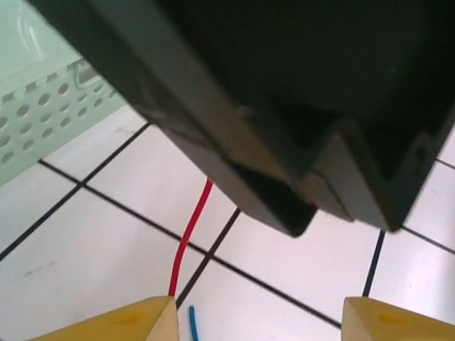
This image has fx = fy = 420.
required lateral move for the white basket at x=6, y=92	Left
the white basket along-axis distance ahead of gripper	6.0 in
